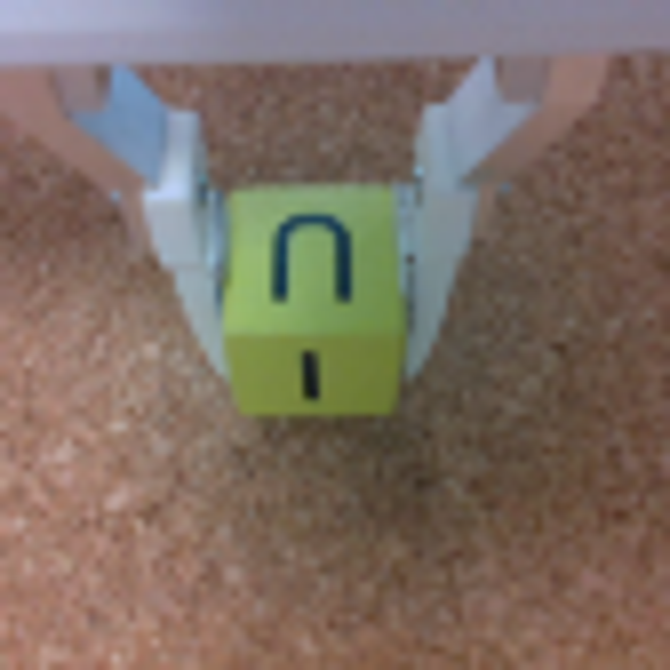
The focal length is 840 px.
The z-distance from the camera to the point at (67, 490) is 7.4 in.
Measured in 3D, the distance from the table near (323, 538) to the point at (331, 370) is 1.6 in.
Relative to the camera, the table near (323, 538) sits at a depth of 7.1 in.
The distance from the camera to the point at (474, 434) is 7.5 in.
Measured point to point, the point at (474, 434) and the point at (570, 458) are 0.8 in apart.
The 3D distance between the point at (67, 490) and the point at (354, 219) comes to 3.5 in.
